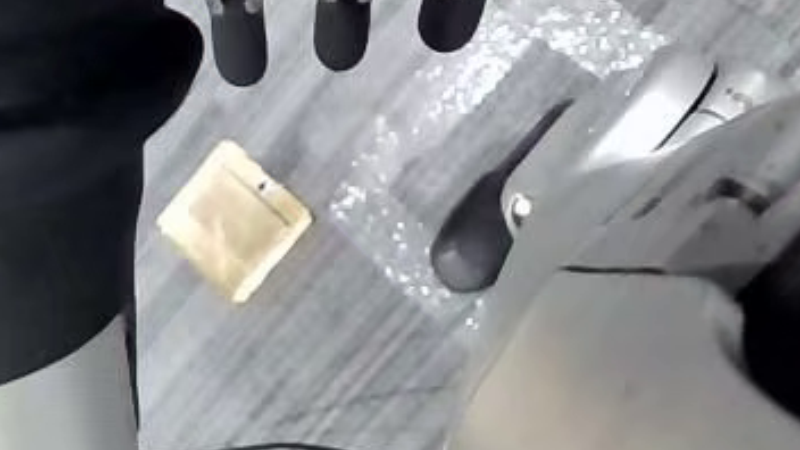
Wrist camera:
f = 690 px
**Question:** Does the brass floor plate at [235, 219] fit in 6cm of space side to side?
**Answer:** No.

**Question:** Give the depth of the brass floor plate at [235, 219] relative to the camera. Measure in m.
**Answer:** Approximately 0.654m.

